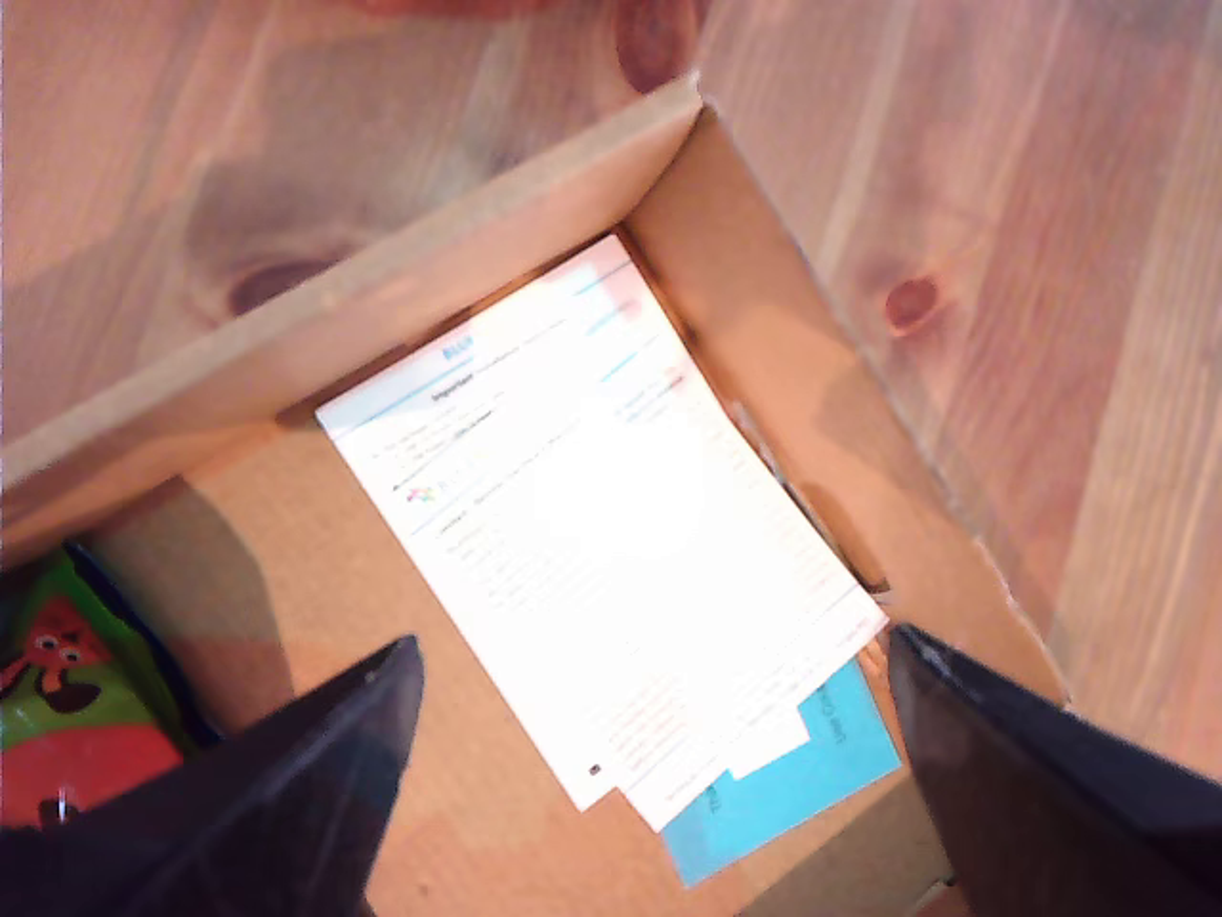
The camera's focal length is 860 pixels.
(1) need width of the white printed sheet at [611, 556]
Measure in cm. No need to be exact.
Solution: ~8 cm
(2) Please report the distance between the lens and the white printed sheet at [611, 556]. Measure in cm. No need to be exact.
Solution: ~19 cm
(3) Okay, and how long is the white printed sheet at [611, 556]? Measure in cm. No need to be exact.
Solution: ~12 cm
